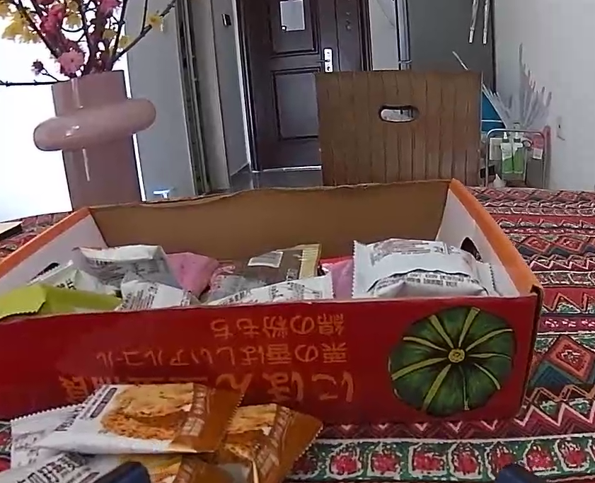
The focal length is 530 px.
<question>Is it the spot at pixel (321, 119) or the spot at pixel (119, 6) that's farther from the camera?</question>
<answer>The spot at pixel (321, 119).</answer>
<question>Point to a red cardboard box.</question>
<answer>(210, 371)</answer>
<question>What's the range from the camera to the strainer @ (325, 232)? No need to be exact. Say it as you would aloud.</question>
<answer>Can't see any strainer.</answer>
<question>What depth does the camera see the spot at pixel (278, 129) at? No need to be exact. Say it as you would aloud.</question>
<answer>Four hundred eighty-nine centimetres.</answer>
